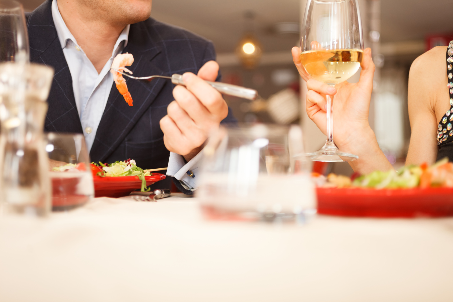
Prompt: What's the z-distance of the fork at (215, 85) from the camera? Answer in cm. Number only.
Response: 61.9

Prompt: Which lies at the greater depth: the spot at (105, 13) or the cutlery on table?
Response: spot at (105, 13)

Prompt: need distance the cutlery on table at (153, 195) to the fork at (215, 85)
Answer in cm. Number only.
Response: 18.0

Prompt: The shrimp on fork at (119, 76) — depth? Answer in cm. Number only.
Response: 79.4

